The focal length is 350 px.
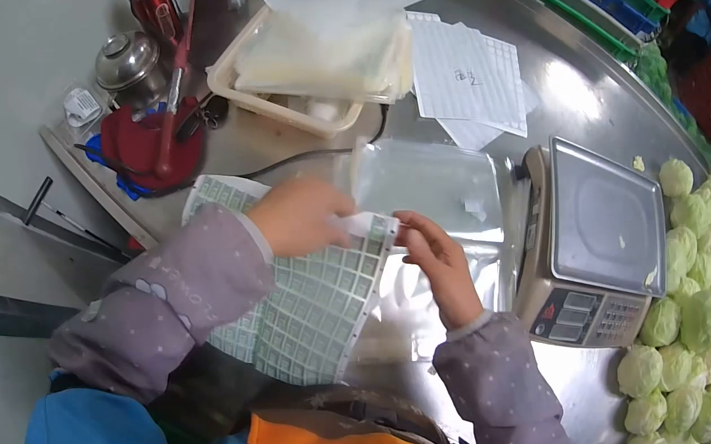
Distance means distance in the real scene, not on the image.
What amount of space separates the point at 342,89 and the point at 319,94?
0.124 feet

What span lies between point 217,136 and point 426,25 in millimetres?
537

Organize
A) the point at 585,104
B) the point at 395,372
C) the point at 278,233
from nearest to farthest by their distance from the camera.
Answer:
the point at 278,233 → the point at 395,372 → the point at 585,104

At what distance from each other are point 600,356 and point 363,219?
0.597 metres

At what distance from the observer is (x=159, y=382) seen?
0.818 feet

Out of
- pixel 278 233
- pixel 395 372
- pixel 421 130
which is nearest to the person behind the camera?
pixel 278 233

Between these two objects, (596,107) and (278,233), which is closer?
(278,233)

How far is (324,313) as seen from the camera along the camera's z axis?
0.406 metres

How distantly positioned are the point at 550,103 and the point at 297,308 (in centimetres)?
71.2

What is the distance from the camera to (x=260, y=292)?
263 mm

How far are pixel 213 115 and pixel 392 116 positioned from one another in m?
0.333

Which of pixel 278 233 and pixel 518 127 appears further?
pixel 518 127

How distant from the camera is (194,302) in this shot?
23.3 centimetres

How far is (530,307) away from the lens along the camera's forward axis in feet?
1.609

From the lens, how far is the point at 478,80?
0.671 m

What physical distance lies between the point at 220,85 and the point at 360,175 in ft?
0.934

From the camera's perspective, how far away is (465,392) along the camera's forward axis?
1.009 feet

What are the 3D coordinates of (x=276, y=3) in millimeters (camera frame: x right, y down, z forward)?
(-144, -416, 554)

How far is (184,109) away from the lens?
54.6 cm

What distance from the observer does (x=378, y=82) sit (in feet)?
1.624

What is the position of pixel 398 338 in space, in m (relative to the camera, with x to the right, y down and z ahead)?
(0.066, 0.177, 0.503)

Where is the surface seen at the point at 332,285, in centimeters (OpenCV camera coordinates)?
(-2.6, 7.5, 40.7)

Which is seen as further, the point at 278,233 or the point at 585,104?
the point at 585,104
